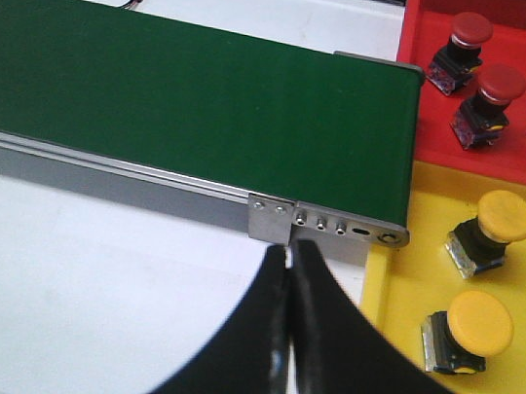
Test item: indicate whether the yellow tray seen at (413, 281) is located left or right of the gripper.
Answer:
Right
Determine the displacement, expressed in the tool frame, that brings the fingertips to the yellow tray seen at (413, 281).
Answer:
Right: 92 mm / down: 155 mm / forward: 215 mm
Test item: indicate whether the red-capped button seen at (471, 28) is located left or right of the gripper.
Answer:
Right
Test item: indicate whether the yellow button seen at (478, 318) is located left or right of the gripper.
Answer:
Right
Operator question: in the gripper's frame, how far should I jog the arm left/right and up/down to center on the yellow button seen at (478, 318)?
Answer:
Right: 107 mm / down: 121 mm
